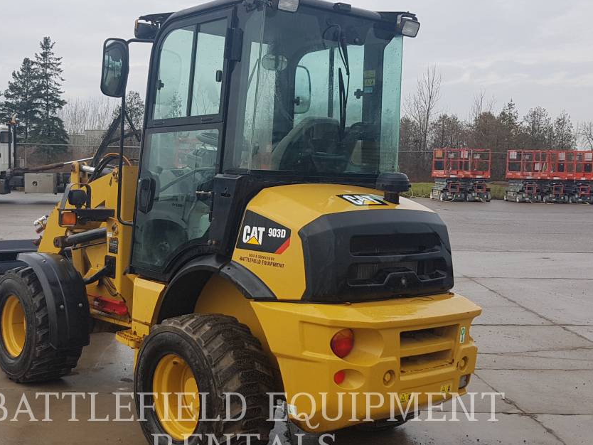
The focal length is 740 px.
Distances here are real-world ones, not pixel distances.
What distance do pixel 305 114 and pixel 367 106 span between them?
22.4 inches

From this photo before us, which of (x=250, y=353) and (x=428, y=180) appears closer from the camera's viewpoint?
(x=250, y=353)

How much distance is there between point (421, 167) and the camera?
4302 cm

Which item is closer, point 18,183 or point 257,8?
point 257,8

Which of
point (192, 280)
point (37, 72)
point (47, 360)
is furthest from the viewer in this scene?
point (37, 72)

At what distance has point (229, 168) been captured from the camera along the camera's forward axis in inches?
174

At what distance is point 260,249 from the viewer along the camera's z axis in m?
4.15

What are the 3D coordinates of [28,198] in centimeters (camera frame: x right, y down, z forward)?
(-1058, -95, 2854)

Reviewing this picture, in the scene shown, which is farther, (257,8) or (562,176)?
(562,176)

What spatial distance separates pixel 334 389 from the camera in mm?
3836

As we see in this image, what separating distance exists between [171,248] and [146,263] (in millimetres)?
342

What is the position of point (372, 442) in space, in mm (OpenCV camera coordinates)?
(518, 1504, 5147)

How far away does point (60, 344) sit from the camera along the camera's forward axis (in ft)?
17.8

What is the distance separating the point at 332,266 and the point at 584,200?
124 feet

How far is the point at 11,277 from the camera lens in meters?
5.78

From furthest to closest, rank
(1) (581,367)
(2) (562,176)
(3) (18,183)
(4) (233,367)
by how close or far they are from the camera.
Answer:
(2) (562,176)
(3) (18,183)
(1) (581,367)
(4) (233,367)

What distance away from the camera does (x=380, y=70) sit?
503cm

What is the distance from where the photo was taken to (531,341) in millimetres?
8523

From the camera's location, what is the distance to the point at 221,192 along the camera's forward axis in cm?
435

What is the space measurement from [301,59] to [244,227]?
43.6 inches

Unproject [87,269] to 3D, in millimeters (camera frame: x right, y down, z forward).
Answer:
(-1746, 388, 6074)

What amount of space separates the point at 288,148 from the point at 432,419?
99.5 inches

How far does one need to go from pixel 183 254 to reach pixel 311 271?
111 cm
